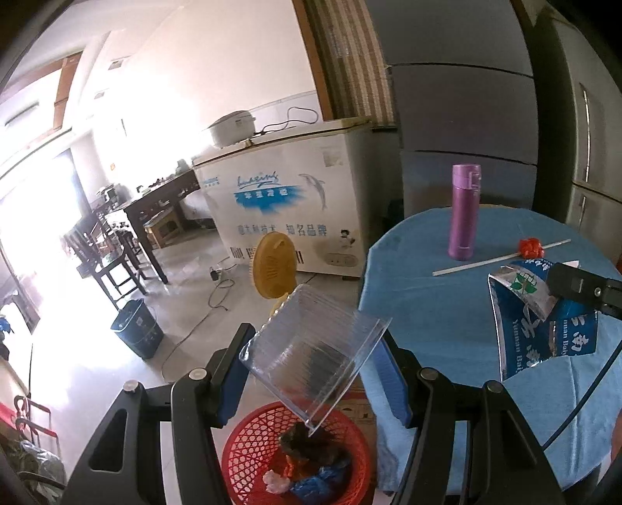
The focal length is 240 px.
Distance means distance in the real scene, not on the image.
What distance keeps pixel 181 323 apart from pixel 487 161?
73.21 inches

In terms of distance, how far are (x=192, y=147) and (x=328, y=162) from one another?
6.291 feet

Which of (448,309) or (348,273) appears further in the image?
(348,273)

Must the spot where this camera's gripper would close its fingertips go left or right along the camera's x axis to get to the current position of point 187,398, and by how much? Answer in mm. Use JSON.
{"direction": "left", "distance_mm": 37}

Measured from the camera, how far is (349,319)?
9.4 cm

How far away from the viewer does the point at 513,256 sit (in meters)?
0.42

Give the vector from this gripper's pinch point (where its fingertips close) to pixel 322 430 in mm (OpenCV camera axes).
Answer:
(24, 258, 222)

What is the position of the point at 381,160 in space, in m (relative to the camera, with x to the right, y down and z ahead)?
(0.466, -0.686, 1.392)

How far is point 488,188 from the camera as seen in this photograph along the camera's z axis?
67.1cm

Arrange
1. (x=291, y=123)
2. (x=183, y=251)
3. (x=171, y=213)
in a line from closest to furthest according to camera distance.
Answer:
(x=291, y=123), (x=183, y=251), (x=171, y=213)

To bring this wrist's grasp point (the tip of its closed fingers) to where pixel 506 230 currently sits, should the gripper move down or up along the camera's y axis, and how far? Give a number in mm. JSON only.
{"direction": "up", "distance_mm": 137}

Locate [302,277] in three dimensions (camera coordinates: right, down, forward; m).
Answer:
(-0.043, 0.070, 1.502)

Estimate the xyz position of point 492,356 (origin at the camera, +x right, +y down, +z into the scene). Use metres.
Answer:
(0.284, 0.140, 0.270)

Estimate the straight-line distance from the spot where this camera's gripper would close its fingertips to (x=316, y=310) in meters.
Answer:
0.04

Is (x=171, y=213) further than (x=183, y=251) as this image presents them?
Yes

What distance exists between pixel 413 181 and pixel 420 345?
0.70 metres

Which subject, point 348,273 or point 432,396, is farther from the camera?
point 348,273

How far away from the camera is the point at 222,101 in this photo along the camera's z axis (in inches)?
64.34

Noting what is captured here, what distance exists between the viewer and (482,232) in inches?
20.85

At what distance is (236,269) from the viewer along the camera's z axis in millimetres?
1797

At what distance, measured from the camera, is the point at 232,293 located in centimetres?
155.3

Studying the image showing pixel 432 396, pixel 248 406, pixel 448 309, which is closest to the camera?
pixel 432 396

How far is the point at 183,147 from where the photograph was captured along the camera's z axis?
215.1 centimetres

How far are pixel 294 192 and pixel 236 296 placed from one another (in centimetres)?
78.0

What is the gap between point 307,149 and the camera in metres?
0.99

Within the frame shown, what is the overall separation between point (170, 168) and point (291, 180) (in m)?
2.25

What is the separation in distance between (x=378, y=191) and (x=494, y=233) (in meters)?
0.94
